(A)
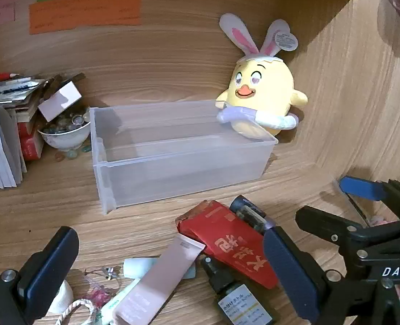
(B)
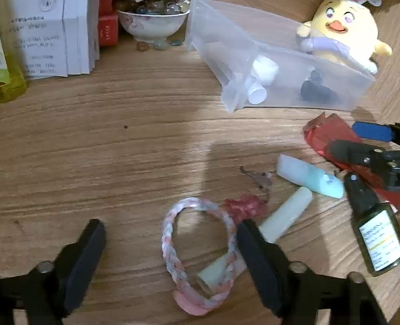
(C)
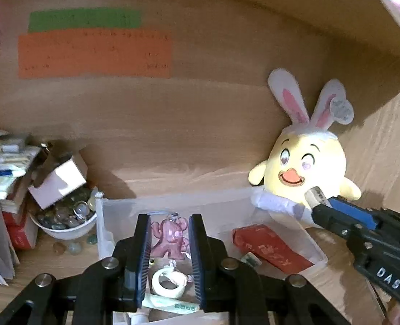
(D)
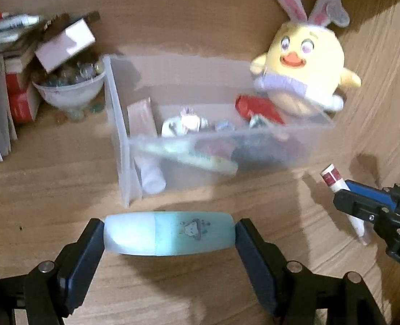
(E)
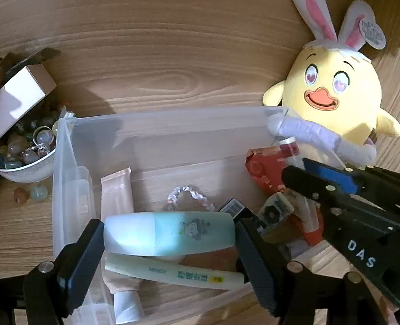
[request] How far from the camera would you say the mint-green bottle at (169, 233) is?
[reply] 0.110 m
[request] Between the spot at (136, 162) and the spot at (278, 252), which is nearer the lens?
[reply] The spot at (278, 252)
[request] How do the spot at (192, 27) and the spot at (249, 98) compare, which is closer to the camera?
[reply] The spot at (192, 27)
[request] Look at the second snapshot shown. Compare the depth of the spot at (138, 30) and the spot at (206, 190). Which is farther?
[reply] The spot at (138, 30)
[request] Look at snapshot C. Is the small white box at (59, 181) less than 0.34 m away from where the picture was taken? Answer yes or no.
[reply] Yes
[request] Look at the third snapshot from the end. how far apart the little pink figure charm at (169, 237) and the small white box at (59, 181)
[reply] 0.182 m
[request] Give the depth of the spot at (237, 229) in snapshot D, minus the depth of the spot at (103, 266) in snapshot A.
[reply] -0.081 m
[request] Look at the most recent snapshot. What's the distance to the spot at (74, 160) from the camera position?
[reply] 0.178 m
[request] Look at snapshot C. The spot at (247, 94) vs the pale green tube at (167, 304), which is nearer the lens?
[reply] The pale green tube at (167, 304)
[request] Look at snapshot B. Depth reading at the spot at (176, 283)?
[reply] 0.110 m
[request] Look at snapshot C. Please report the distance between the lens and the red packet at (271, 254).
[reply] 0.274 m
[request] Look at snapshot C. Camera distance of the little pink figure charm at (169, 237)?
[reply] 0.122 m
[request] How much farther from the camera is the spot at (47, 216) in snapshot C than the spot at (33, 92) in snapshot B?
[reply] 0.043 m
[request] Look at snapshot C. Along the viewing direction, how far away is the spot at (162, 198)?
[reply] 0.279 m
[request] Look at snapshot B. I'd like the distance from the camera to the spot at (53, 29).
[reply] 0.153 m
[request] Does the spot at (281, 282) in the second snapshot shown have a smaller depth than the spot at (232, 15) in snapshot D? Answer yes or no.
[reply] Yes
